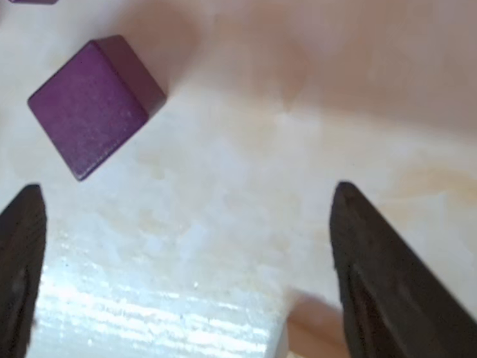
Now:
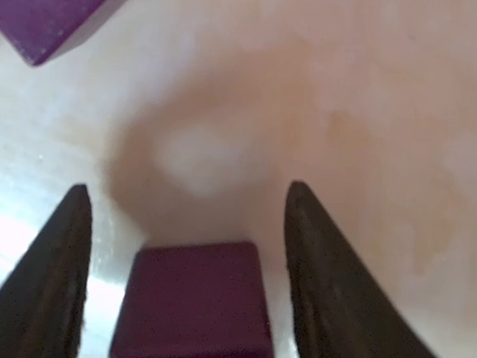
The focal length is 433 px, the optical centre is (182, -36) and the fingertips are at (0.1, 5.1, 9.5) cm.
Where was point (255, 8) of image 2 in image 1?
out of view
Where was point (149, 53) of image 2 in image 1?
[96, 1]
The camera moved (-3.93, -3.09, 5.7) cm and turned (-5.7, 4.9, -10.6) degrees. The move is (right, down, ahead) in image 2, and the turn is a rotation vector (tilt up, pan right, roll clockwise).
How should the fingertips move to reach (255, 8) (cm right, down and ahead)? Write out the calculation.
Match in image 1: out of view, so can't triangulate
Estimated depth ≈ 10.5 cm
Right of the camera = (x − centre x) × depth ÷ focal length = (255 − 182) × 10.5 ÷ 433 = 1.8 cm
Down from the camera = (y − centre y) × depth ÷ focal length = (8 − (-36)) × 10.5 ÷ 433 = 1.1 cm
Offset = (right, down, depth) − fingertips = (1.8, 1.1, 10.5) − (0.1, 5.1, 9.5) = (1.7, -4.0, 1.0) cm
Between the fingers? no
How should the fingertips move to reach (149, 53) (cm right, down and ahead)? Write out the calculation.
Match in image 1: (96, 1)
Lens distortion: small
Without the rotation = (96, 1) rotated by (5.7, -4.9, 10.6) degrees = (56, -62)
Shift in y = -62 − 53 = -115 px
Pixels from centre = -62 − (-36) = -26 px
Depth = (focal length × move down − pixels from centre × move ahead) ÷ shift = (433 × (-3.09) − (-26) × 5.7) ÷ (-115) = (-1337.97 − (-148.2)) ÷ (-115) = -1189.77 ÷ (-115) = 10.3 cm
Right of the camera = (x − centre x) × depth ÷ focal length = (149 − 182) × 10.3 ÷ 433 = -0.8 cm
Down from the camera = (y − centre y) × depth ÷ focal length = (53 − (-36)) × 10.3 ÷ 433 = 2.1 cm
Offset = (right, down, depth) − fingertips = (-0.8, 2.1, 10.3) − (0.1, 5.1, 9.5) = (-0.9, -3.0, 0.8) cm
Between the fingers? no
